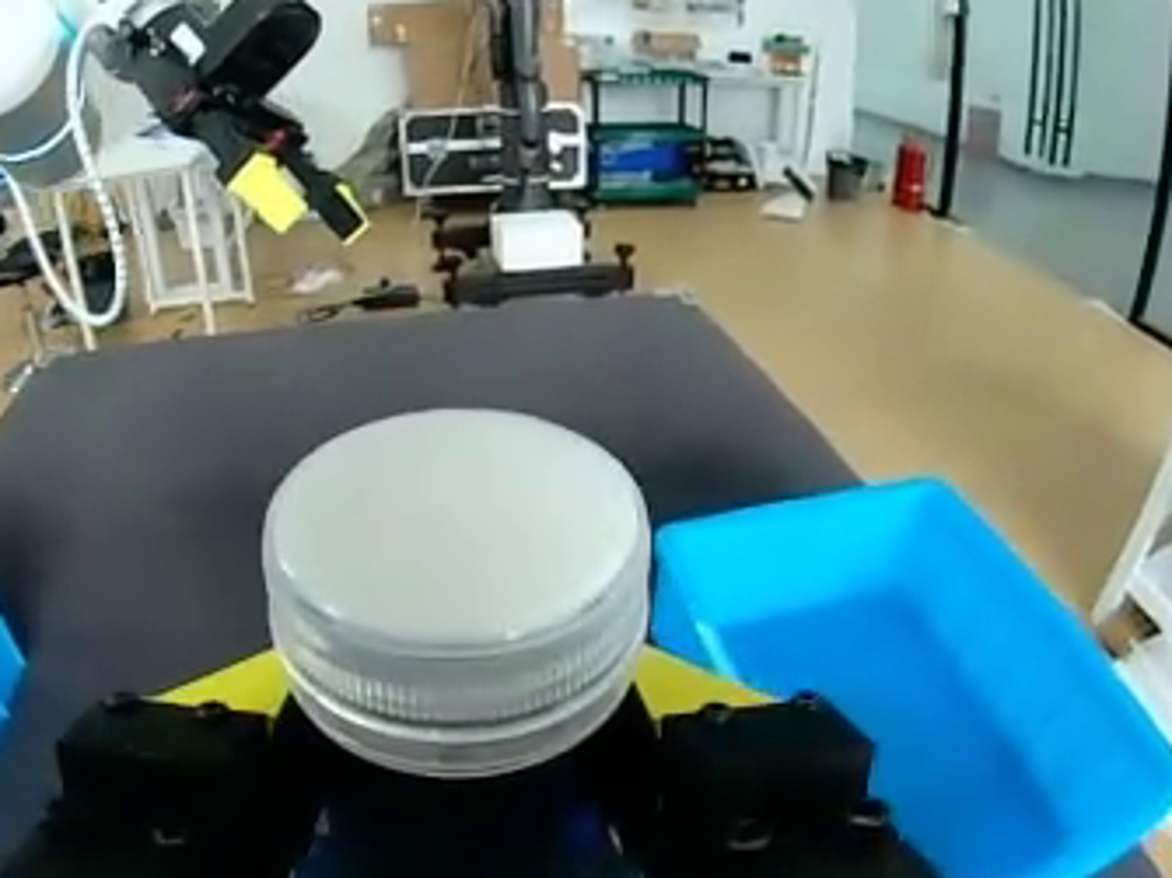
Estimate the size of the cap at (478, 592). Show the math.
Actual size ≈ 4.3 cm
Edge pixels: (271, 592), (645, 592)
Apparent size = 645 − 271 = 374 px
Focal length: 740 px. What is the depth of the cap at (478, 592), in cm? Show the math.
Distance from the camera = focal length × actual size / apparent size = 740 × 4.3 / 374 = 8.5 cm
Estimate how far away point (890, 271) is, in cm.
300.8
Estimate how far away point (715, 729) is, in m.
0.084
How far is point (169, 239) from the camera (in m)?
3.172
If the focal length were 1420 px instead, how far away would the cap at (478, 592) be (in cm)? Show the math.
Distance from the camera = focal length × actual size / apparent size = 1420 × 4.3 / 374 = 16.3 cm
